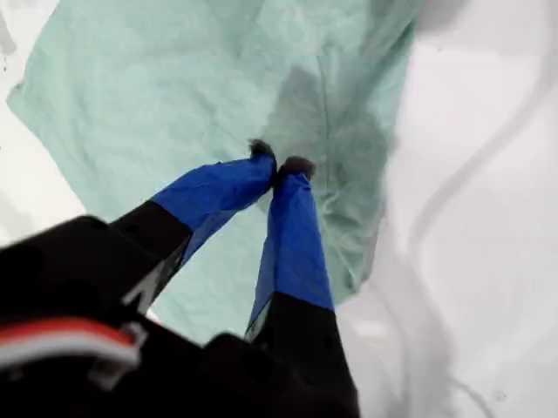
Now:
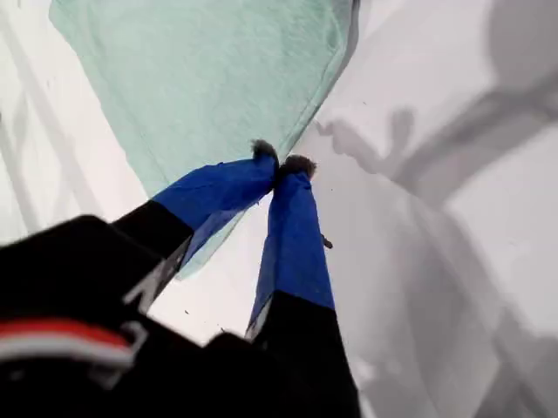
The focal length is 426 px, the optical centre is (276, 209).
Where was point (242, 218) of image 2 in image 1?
hidden
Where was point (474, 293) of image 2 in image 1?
[423, 390]
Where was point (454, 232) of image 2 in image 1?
[416, 359]
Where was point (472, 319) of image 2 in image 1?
[420, 403]
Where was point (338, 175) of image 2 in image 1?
[345, 310]
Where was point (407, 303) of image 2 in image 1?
[383, 390]
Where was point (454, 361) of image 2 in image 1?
out of view
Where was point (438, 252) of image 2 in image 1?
[405, 367]
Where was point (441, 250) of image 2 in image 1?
[408, 366]
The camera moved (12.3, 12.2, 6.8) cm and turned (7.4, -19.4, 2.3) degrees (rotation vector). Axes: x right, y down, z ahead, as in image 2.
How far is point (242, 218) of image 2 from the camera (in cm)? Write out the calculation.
Match in image 1: hidden, so can't triangulate
Depth ≈ 24.2 cm
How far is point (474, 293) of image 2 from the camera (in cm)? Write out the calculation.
Match in image 1: (423, 390)
Lens distortion: small
Corrected for the turn = (423, 390) rotated by (-7.4, 19.4, -2.3) degrees = (647, 498)
Disparity in y = 498 − 293 = 205 px
Pixels from centre = 498 − 209 = 289 px
Depth = (focal length × move down − pixels from centre × move ahead) ÷ disparity = (426 × 12.2 − 289 × 6.8) ÷ 205 = (5197.2 − 1965.2) ÷ 205 = 3232 ÷ 205 = 15.8 cm
